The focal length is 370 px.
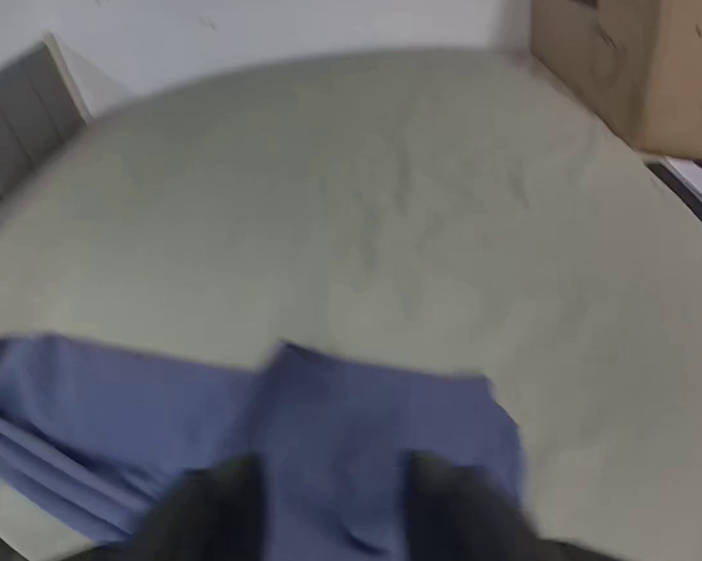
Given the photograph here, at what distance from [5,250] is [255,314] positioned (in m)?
0.63

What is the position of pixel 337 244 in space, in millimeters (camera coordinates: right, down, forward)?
(-13, -36, 369)

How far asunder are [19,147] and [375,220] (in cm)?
113.5

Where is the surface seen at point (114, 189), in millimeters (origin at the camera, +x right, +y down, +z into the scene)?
(-416, -169, 554)

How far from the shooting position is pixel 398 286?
32.4 centimetres

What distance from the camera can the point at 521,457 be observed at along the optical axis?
213 millimetres

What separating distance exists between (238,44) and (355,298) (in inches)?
39.46

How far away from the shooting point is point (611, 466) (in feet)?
0.64

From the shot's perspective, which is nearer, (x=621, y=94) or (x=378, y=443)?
(x=378, y=443)

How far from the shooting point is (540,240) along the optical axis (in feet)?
1.13

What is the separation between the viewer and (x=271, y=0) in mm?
829

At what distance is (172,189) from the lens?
1.652 ft

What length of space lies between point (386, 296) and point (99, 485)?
0.27 metres

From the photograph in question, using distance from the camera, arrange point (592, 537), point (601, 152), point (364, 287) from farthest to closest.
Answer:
point (601, 152) → point (364, 287) → point (592, 537)

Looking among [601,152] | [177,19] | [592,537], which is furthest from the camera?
[177,19]

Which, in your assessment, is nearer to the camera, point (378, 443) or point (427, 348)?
point (378, 443)

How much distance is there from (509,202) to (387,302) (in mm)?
197

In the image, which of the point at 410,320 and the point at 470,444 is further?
the point at 410,320

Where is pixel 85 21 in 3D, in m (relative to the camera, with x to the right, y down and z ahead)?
(-0.852, -0.883, 0.805)

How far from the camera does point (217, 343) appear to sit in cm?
30.4

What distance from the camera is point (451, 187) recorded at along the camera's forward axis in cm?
41.5

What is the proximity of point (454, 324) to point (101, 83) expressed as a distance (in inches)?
54.84

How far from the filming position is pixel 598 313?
28.1 cm
